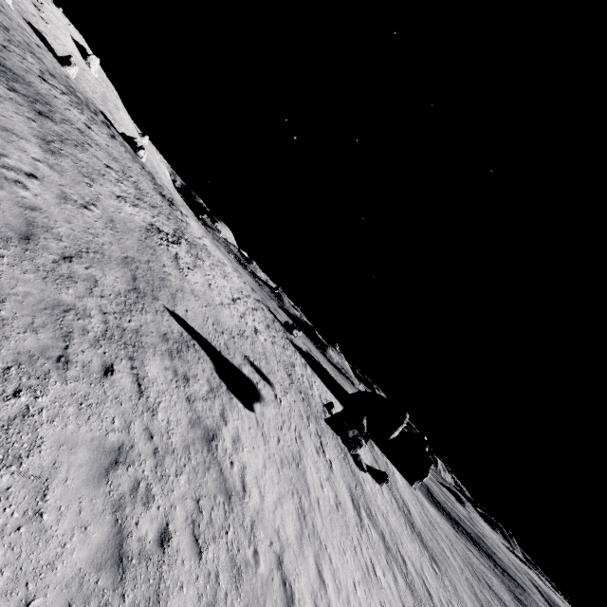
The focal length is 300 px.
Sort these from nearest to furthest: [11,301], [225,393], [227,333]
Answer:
[11,301], [225,393], [227,333]

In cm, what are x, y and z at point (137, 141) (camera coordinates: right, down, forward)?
(-2891, -2809, 5272)

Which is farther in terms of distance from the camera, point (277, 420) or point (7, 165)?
point (277, 420)

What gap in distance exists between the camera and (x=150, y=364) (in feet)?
32.1

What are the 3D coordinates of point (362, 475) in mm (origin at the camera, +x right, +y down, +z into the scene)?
(5347, 15527, 27375)

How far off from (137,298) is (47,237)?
11.4ft

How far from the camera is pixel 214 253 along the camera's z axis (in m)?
32.1

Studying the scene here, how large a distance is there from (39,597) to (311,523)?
10969mm

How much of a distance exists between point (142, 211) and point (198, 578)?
60.4 ft

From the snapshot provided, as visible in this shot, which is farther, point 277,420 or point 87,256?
point 277,420

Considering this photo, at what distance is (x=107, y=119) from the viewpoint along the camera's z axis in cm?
5262

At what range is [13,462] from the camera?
4.93 metres

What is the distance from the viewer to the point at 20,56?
58.8 ft

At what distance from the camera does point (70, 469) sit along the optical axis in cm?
562

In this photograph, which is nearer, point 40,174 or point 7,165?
point 7,165

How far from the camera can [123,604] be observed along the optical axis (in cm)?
507

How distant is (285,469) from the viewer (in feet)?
45.6

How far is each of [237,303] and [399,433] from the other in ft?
135

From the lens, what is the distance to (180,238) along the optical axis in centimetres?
2247

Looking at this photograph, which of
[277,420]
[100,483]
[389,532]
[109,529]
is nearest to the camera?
[109,529]

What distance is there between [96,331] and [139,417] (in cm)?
277

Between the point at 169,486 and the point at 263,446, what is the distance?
6378mm

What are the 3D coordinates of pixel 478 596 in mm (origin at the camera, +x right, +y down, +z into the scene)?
(21171, 35399, 36719)
